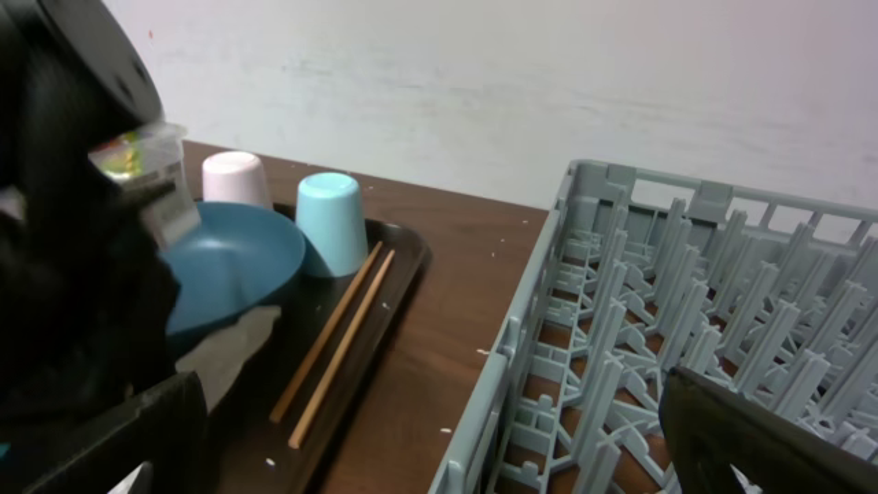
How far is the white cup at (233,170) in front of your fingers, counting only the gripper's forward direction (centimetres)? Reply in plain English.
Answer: In the pointing direction, the distance still to close between the jaws and the white cup at (233,170) is 35.7 cm.
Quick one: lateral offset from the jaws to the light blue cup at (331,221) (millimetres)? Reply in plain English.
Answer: For the fingers to line up with the light blue cup at (331,221), the hand should shift 97 mm left.
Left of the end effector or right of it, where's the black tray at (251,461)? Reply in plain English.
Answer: To bring the tool in line with the black tray at (251,461), nudge it left.
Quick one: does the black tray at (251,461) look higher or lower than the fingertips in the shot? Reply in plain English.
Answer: In the shot, the black tray at (251,461) appears lower than the fingertips.
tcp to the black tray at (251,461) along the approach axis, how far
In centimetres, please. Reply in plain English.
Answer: Measured along the approach axis, the fingertips are short of the black tray at (251,461) by 11.0 cm.
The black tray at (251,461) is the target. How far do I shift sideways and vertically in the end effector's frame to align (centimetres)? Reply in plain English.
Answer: In the gripper's frame, pointing the fingers straight at the black tray at (251,461) calls for a shift of 10.8 cm left and 15.2 cm down.
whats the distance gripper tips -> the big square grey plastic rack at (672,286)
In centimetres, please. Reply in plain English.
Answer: The distance separating the big square grey plastic rack at (672,286) from the fingertips is 33.3 cm.
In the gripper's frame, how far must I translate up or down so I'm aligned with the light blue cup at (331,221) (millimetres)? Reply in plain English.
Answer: The gripper's vertical error to the light blue cup at (331,221), expressed in its own frame, is 78 mm down.
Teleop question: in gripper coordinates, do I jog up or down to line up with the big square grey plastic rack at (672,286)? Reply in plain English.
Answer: To aim directly at the big square grey plastic rack at (672,286), the end effector must shift, in its own frame, down.
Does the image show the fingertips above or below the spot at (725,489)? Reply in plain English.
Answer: The fingertips appear above the spot at (725,489) in the image.
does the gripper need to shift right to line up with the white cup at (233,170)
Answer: no
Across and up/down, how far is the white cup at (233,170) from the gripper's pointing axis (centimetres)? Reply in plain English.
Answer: To center the white cup at (233,170) on the tool axis, the gripper moves 20.2 cm left and 4.4 cm down.
